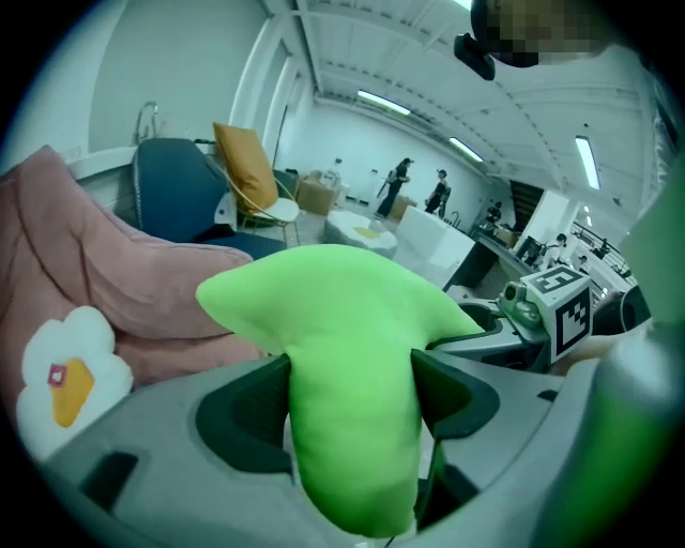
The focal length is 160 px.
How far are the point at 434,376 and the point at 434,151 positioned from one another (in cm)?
587.6

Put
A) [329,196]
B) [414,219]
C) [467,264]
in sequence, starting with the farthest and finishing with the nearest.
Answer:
[414,219] > [329,196] > [467,264]

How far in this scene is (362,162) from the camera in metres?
4.097

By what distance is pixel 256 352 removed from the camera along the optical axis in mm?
289

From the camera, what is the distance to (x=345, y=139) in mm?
3702

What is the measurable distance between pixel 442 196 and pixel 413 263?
9.261 ft

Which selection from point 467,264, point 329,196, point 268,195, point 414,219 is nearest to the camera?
point 268,195

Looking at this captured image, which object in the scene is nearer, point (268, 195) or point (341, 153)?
point (268, 195)

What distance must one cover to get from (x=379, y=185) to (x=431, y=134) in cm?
216.7

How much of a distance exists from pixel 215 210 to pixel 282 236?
106.5cm

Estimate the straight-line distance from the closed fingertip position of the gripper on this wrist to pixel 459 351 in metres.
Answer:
0.091

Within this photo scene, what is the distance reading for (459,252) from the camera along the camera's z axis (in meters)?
2.266

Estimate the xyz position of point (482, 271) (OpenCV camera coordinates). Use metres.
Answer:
(1.339, -0.047, 1.375)

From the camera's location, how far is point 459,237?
2.134 metres

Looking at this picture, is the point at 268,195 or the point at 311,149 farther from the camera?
the point at 311,149

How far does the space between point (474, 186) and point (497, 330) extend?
6.671 m

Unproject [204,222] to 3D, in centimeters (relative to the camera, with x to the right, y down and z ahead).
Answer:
(-60.3, -22.5, 52.5)

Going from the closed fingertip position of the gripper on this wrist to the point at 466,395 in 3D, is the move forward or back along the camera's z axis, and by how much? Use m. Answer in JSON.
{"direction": "back", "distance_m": 0.057}

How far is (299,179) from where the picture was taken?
7.433 feet

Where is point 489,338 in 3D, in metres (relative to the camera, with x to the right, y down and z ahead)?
(0.128, 0.058, 0.116)

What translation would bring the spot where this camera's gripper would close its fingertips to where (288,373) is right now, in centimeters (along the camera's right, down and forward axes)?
(-4.9, 1.2, -1.4)

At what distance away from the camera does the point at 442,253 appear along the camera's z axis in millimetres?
2230

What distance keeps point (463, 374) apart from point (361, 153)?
5.262 meters

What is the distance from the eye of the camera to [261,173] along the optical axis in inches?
28.87

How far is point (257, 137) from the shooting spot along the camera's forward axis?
2.390 feet

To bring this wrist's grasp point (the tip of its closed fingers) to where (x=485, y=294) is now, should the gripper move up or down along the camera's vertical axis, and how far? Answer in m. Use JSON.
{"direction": "down", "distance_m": 0.141}

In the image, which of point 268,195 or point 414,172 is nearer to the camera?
point 268,195
